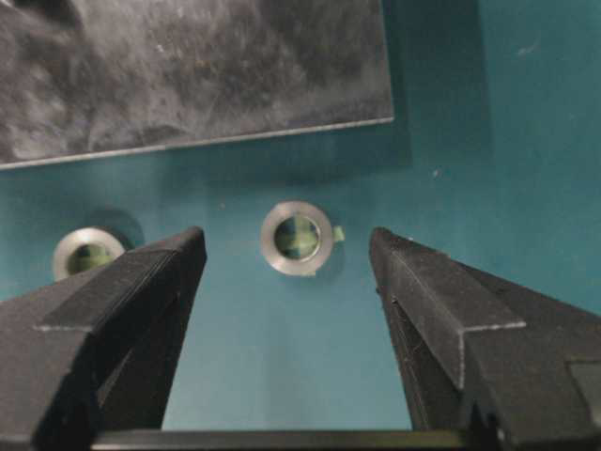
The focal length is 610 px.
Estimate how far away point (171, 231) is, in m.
0.209
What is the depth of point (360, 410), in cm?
21.8
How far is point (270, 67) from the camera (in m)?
0.182
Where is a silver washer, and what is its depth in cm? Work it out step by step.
Position in the image: (305, 267)
Endpoints: (297, 201), (297, 275)
Apparent size = 275 - 201 = 74 px
True size ≈ 2.5 cm
Distance = focal length × true size / apparent size = 610 × 2.5 / 74 = 20.6 cm
